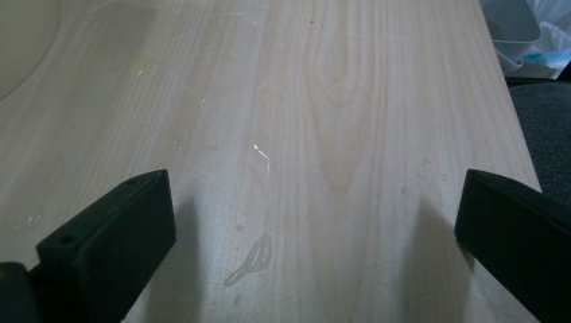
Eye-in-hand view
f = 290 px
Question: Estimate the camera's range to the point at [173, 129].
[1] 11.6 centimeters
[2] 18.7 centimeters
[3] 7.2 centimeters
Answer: 1

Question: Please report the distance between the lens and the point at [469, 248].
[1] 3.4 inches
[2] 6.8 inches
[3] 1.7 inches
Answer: 1

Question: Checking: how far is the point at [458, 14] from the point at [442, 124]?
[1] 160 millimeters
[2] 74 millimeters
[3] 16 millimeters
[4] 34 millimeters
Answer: 2

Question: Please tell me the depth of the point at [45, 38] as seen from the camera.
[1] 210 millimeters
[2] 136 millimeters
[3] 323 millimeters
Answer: 2

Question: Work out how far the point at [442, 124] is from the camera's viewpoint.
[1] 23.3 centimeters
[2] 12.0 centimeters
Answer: 2

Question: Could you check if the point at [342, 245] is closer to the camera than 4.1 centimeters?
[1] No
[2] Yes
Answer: 1

